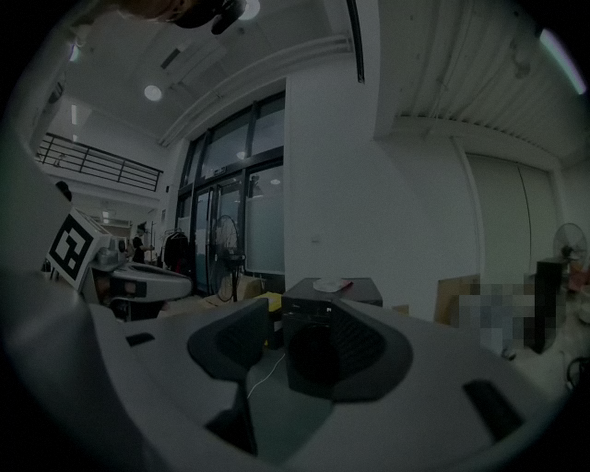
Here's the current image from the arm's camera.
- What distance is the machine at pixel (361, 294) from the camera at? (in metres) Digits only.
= 0.74
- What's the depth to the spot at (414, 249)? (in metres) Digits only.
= 1.17
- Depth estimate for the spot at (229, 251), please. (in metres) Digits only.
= 1.15
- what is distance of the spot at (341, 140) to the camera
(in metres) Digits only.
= 1.50
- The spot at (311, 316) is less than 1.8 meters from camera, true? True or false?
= true
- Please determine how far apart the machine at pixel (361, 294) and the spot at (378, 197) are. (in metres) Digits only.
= 1.06
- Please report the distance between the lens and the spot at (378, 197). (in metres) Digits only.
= 1.33
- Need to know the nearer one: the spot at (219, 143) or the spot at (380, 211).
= spot at (380, 211)
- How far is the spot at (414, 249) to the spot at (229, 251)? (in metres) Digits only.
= 1.80
